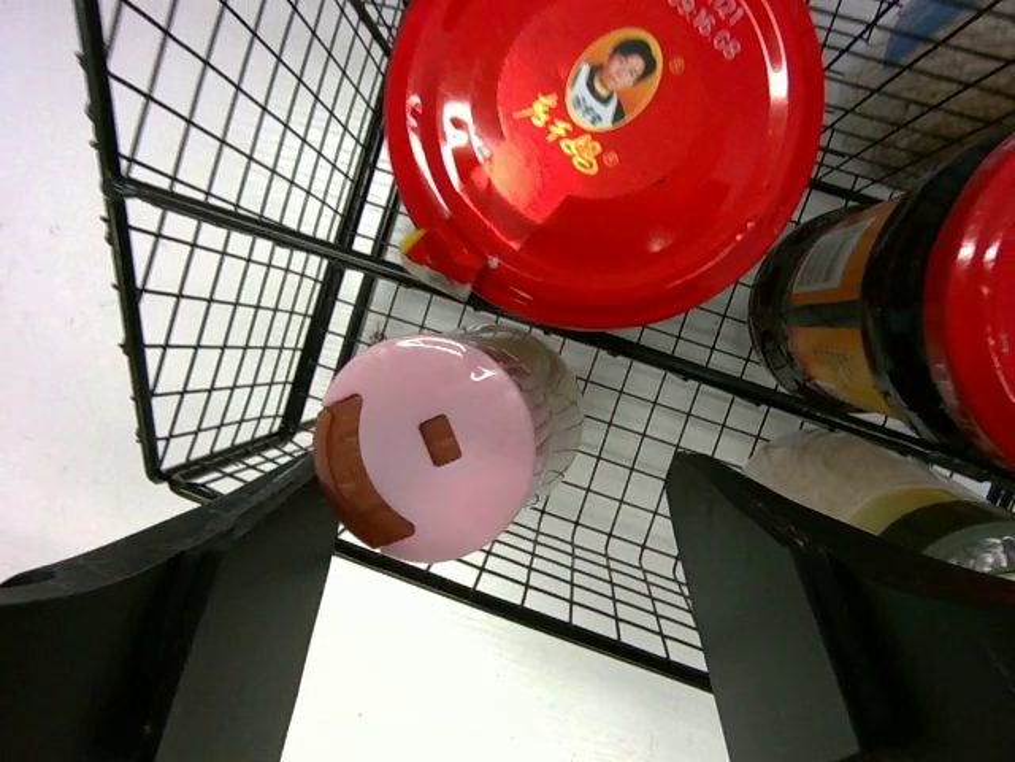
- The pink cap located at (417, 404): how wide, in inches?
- roughly 1.6 in
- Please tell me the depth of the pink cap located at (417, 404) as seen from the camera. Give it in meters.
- roughly 0.116 m
